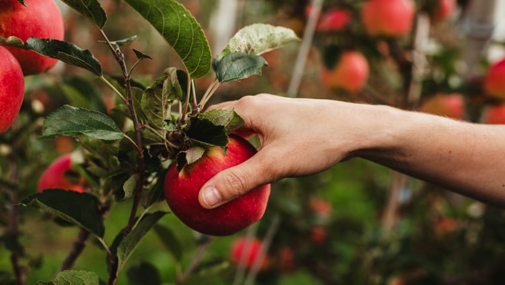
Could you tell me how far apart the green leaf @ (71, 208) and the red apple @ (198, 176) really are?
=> ~4 inches
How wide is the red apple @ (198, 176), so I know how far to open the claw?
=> ~3 inches
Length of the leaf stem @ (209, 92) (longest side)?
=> ~1 inch
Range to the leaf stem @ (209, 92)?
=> ~24 inches
